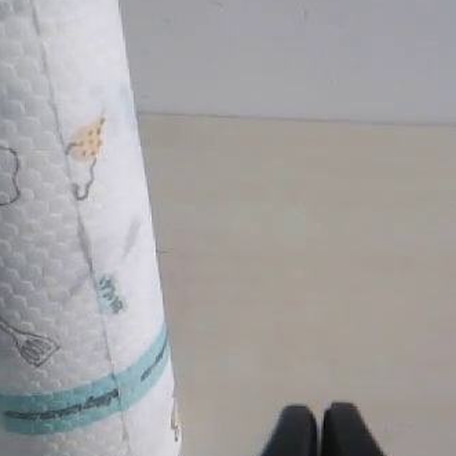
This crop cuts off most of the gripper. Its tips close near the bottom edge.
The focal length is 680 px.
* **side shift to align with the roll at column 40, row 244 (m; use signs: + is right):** -0.09
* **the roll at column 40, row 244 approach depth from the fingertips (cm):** 11
